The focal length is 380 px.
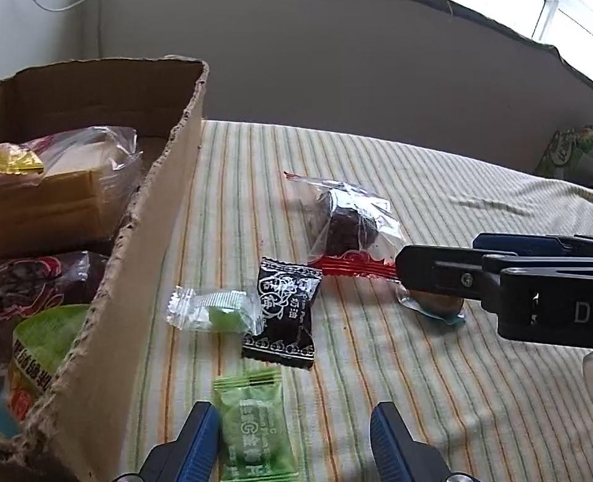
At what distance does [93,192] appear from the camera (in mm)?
130

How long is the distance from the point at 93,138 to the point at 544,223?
35.9 centimetres

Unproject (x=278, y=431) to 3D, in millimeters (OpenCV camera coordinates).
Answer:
(-6, 61, 112)

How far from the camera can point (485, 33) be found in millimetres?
651

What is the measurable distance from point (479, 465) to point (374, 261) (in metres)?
0.106

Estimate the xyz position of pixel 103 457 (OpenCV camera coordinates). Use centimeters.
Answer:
(-5.1, 5.3, 7.7)

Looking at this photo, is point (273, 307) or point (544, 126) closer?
point (273, 307)

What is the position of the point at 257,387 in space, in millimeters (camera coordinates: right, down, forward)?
(-14, 51, 127)

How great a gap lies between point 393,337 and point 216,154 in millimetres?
174

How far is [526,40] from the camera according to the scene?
2.156 ft

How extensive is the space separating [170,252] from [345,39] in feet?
2.058

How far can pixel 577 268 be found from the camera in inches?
3.39

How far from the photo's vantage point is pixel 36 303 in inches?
3.84

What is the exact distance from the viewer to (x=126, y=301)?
93mm

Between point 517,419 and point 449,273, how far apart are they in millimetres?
78

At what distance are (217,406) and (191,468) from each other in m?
0.039

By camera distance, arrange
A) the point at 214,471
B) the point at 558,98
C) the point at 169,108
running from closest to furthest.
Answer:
the point at 214,471
the point at 169,108
the point at 558,98

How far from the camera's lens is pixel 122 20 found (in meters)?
0.559

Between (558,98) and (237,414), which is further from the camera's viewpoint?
(558,98)

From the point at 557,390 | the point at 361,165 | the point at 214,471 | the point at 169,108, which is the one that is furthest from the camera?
the point at 361,165

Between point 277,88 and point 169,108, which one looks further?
point 277,88

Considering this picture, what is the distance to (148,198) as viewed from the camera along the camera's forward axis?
0.106m

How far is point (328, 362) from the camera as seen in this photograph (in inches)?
5.81
